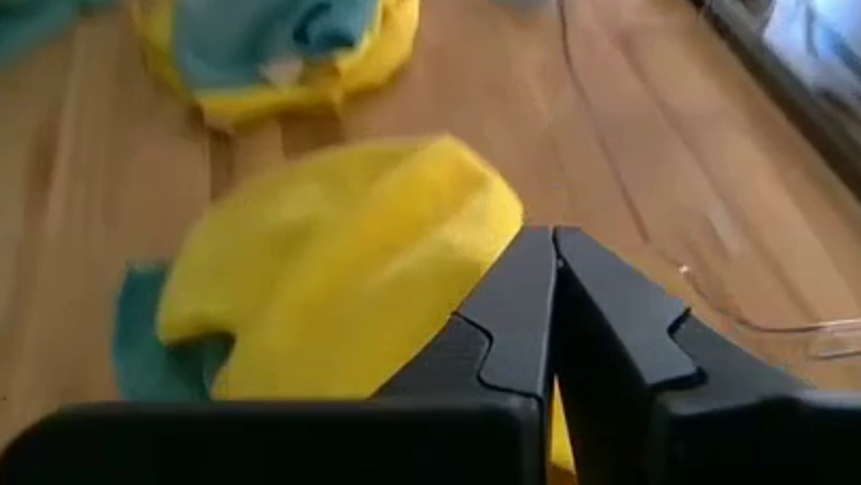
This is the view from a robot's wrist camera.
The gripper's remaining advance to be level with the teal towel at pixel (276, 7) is 34.9 cm.
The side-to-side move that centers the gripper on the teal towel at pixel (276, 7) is 14.8 cm left.
